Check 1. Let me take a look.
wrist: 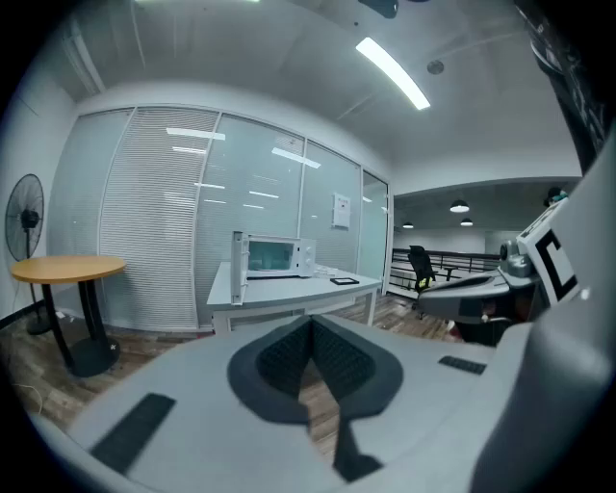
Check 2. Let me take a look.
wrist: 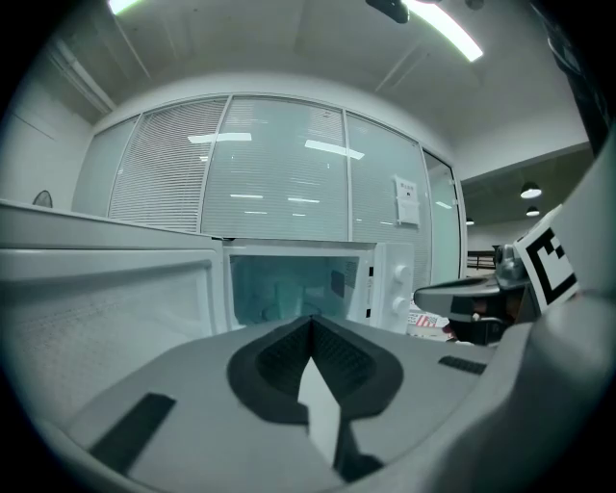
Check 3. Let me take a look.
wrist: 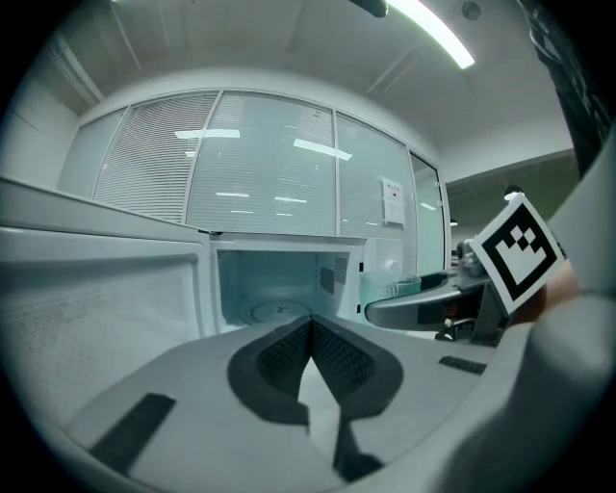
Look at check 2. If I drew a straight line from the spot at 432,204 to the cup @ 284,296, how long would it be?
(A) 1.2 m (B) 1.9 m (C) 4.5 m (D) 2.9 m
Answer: (B)
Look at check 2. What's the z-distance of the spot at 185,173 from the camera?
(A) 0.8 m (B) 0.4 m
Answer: (A)
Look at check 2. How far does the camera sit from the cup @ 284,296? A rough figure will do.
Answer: 0.3 m
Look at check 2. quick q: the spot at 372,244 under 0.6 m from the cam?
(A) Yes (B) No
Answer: (A)
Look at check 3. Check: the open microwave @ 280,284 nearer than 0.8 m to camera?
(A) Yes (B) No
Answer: (A)
